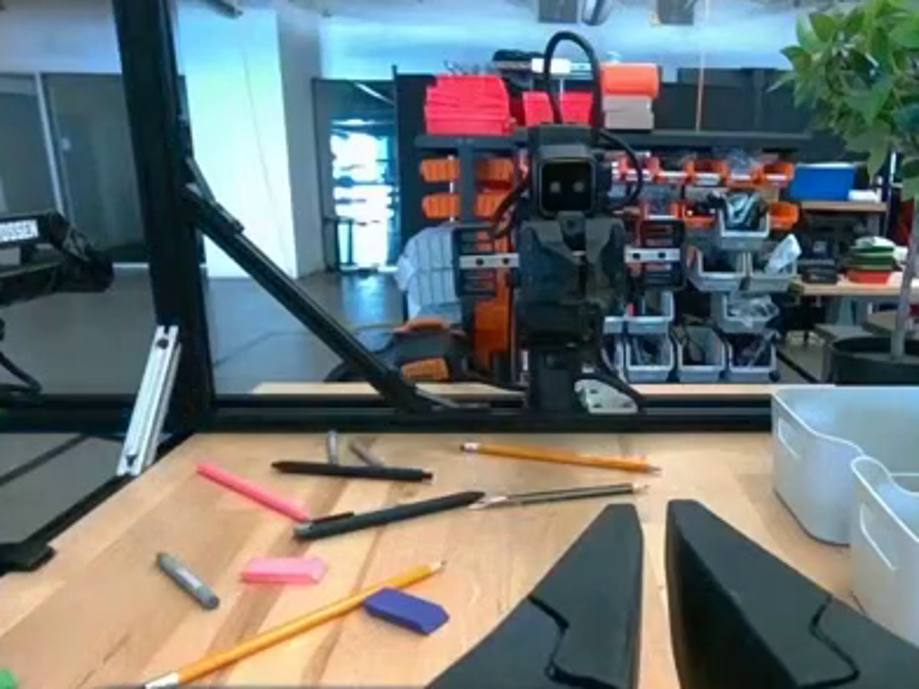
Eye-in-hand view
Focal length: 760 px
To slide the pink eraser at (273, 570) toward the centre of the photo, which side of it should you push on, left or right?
left
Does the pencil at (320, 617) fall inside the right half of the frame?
no
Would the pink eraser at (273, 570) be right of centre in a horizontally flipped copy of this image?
yes
